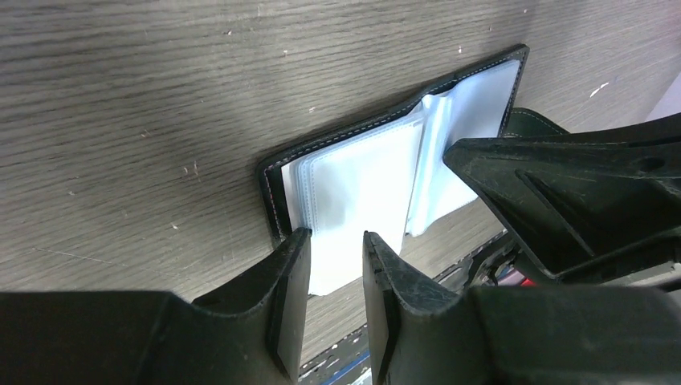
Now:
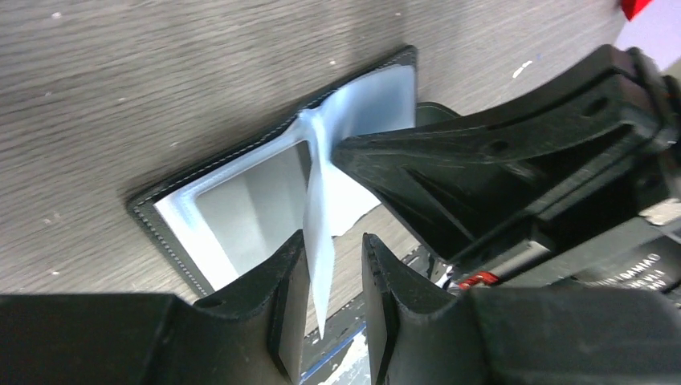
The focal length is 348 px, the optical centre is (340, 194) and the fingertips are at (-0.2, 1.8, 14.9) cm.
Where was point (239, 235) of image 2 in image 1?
[338, 218]
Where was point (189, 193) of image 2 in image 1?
[314, 162]
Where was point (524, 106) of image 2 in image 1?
[673, 127]
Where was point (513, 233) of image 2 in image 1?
[650, 253]
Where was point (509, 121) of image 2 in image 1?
[657, 140]
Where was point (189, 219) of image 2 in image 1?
[302, 189]
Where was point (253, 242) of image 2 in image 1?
[347, 226]
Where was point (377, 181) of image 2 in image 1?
[488, 185]
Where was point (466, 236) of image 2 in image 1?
[585, 251]
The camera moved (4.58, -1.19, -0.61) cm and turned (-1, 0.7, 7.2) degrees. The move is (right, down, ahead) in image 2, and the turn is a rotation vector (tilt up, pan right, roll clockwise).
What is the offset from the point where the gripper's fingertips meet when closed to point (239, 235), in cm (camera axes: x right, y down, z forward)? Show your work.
Same point in image 1: (338, 218)
Lens distortion: small
Without the rotation = (338, 218) rotated by (1, -0.7, -7.2) degrees = (336, 212)
Disparity in x = 336 - 239 = 97 px
Pixels from centre = 336 - 340 = -4 px
Depth = (focal length * move right - pixels from centre * move ahead) / disparity = (348 * 4.58 - (-4) * (-0.61)) / 97 = (1593.84 - 2.44) / 97 = 1591.4 / 97 = 16.4 cm
Right of the camera = (x - centre x) * depth / focal length = (239 - 340) * 16.4 / 348 = -4.8 cm
Down from the camera = (y - centre y) * depth / focal length = (235 - 194) * 16.4 / 348 = 1.9 cm
From the fingertips = (right, down, depth) - fingertips = (-4.8, 1.9, 16.4) - (-0.2, 1.8, 14.9) = (-4.6, 0.1, 1.5) cm
Between the fingers? maybe
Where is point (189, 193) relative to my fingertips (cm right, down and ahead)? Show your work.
Same point in image 1: (314, 162)
Lens distortion: small
Without the rotation = (314, 162) rotated by (1, -0.7, -7.2) degrees = (305, 160)
Disparity in x = 305 - 189 = 116 px
Pixels from centre = 305 - 340 = -35 px
Depth = (focal length * move right - pixels from centre * move ahead) / disparity = (348 * 4.58 - (-35) * (-0.61)) / 116 = (1593.84 - 21.35) / 116 = 1572.49 / 116 = 13.6 cm
Right of the camera = (x - centre x) * depth / focal length = (189 - 340) * 13.6 / 348 = -5.9 cm
Down from the camera = (y - centre y) * depth / focal length = (193 - 194) * 13.6 / 348 = 0.0 cm
From the fingertips = (right, down, depth) - fingertips = (-5.9, 0.0, 13.6) - (-0.2, 1.8, 14.9) = (-5.7, -1.8, -1.3) cm
Between the fingers? no
